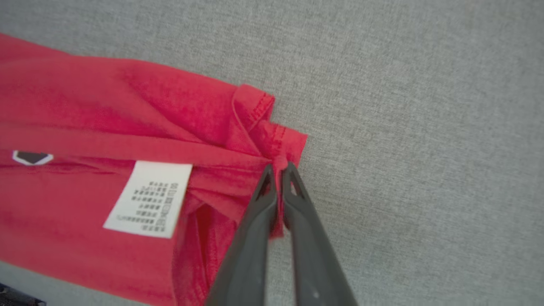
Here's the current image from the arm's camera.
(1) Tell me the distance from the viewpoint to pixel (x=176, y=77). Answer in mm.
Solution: The camera is separated from pixel (x=176, y=77) by 104 millimeters.
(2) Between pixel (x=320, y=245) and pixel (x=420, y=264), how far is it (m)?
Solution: Between pixel (x=420, y=264) and pixel (x=320, y=245), the distance is 0.105 meters.
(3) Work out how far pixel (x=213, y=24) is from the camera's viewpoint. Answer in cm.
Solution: In this image, the depth of pixel (x=213, y=24) is roughly 11.8 centimeters.
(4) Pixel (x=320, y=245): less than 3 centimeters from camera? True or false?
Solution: False.
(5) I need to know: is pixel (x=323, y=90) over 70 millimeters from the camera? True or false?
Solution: True.
